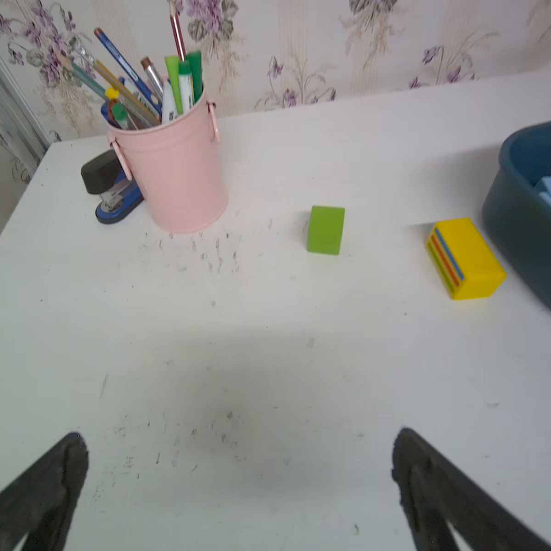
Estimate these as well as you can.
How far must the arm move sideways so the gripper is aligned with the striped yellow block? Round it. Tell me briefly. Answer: Maybe 17 centimetres to the right.
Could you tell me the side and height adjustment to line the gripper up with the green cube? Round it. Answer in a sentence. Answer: The move is 8 centimetres to the right and 0 centimetres up.
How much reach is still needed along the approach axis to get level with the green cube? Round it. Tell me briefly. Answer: Approximately 21 centimetres.
